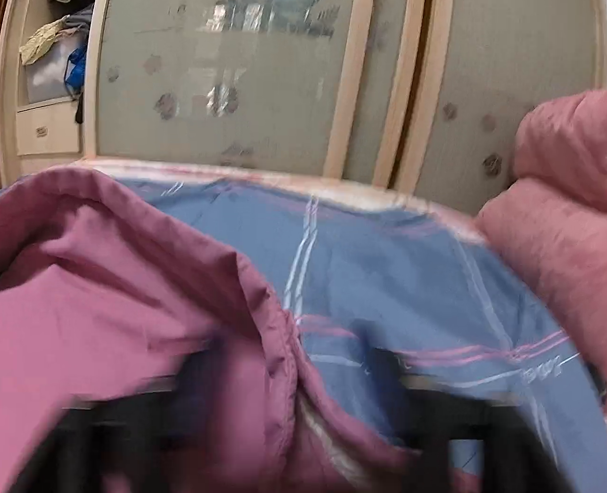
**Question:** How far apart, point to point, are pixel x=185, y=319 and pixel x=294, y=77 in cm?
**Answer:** Roughly 69.1cm.

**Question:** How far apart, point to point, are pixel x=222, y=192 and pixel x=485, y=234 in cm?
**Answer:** Roughly 62.3cm.

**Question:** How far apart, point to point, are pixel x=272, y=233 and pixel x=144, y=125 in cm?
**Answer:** Roughly 59.0cm.

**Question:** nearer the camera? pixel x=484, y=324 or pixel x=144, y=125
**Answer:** Pixel x=484, y=324 is nearer.

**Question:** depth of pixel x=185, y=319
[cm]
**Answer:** Somewhere near 16.3cm.

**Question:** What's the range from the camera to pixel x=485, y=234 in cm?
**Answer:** Approximately 62.2cm.

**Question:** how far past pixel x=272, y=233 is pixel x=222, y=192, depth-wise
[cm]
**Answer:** Depth difference is 9.7cm.

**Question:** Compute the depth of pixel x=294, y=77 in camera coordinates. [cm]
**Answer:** Depth: 65.8cm.

